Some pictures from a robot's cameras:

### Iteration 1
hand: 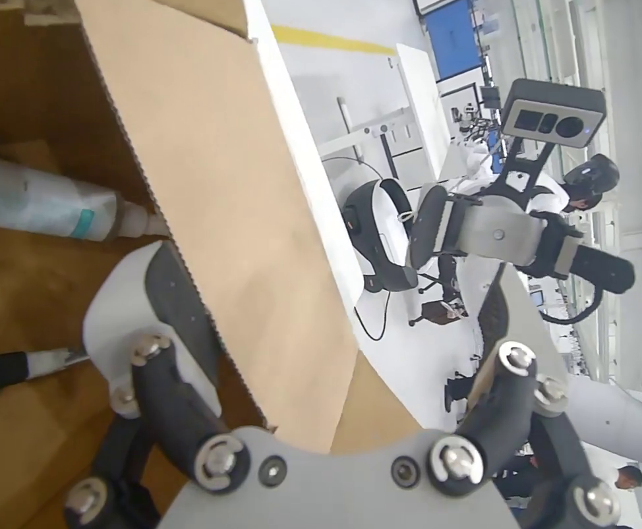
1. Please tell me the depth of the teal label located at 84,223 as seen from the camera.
Approximately 20.8 cm.
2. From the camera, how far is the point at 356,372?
Approximately 24.2 cm.
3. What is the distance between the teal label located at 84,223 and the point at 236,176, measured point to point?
Approximately 13.1 cm.
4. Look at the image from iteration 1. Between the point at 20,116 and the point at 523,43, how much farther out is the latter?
Approximately 446.5 cm.

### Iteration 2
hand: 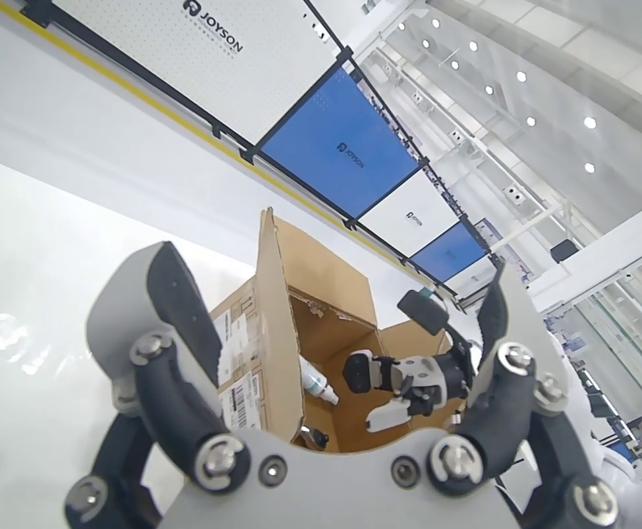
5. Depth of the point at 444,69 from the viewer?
Approximately 609.7 cm.
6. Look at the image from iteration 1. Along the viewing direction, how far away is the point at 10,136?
Approximately 19.1 cm.

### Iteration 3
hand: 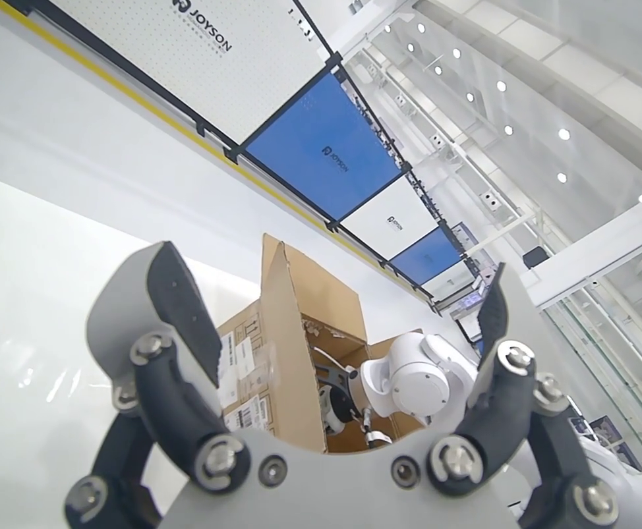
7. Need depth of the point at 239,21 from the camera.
Approximately 188.7 cm.
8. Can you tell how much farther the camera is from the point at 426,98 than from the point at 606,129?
Approximately 178.1 cm.
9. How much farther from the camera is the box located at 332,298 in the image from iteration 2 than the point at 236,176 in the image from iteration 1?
40.3 cm.

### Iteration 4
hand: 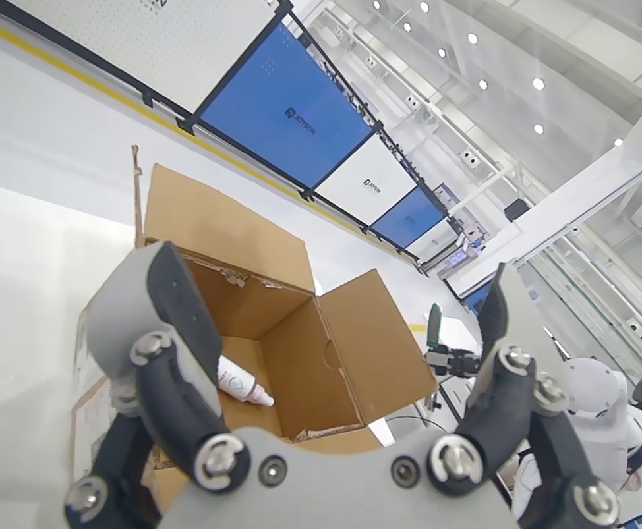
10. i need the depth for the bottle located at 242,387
Approximately 49.0 cm.

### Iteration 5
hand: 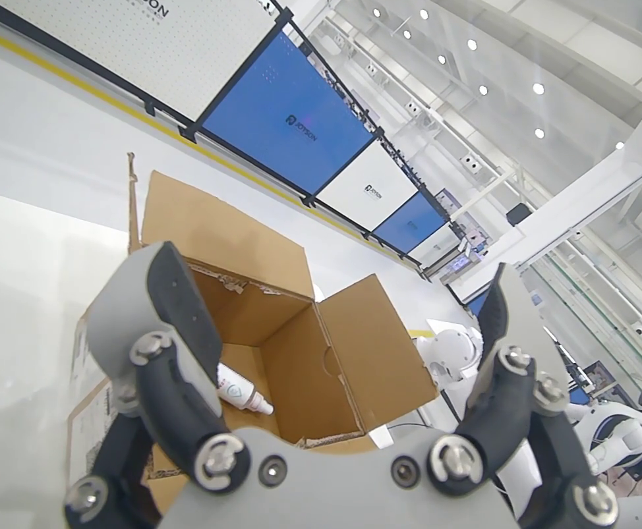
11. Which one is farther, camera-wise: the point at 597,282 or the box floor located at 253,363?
The point at 597,282.
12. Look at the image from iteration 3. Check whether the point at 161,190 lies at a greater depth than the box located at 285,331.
Yes.
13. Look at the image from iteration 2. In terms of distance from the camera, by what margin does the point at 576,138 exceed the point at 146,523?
Approximately 499.2 cm.
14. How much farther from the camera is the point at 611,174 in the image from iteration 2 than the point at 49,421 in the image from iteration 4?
468.1 cm.
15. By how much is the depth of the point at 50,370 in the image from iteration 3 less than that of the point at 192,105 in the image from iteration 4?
194.4 cm.
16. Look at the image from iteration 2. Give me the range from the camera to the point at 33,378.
Approximately 32.7 cm.
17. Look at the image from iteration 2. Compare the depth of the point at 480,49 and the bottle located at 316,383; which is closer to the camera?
The bottle located at 316,383.
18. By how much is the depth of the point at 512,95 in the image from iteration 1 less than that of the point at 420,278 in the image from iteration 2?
451.2 cm.
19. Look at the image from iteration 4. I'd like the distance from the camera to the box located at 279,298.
Approximately 54.0 cm.
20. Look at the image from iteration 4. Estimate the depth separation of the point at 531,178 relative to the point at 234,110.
Approximately 299.7 cm.
